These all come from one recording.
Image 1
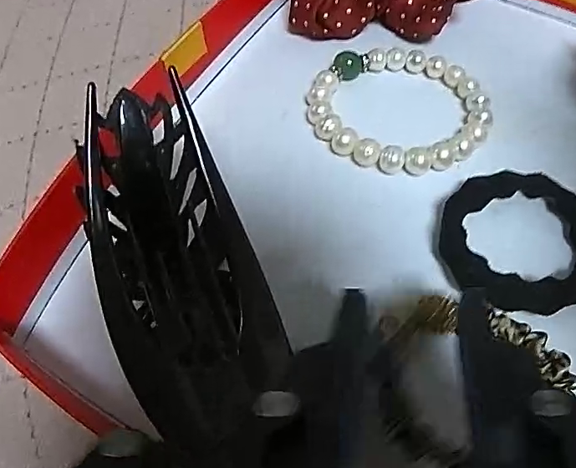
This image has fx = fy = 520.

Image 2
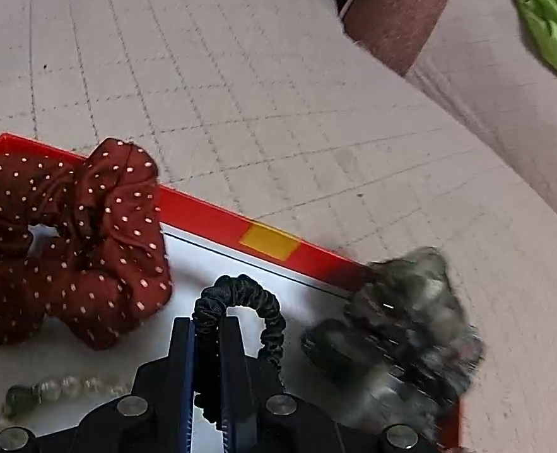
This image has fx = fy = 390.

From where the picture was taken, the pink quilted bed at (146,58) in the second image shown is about 246 mm away.
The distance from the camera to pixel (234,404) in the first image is 113 mm.
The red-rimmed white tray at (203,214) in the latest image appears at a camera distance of 172 mm.
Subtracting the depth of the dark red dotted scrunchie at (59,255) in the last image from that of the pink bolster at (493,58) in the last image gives 315 mm.
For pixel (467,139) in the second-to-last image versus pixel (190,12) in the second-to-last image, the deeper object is pixel (190,12) in the second-to-last image.
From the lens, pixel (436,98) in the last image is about 492 mm away.
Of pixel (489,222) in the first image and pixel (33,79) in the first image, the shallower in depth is pixel (489,222) in the first image.
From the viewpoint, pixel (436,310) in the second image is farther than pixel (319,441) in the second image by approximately 102 mm.
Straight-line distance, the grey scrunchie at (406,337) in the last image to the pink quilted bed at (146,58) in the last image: 239 mm.
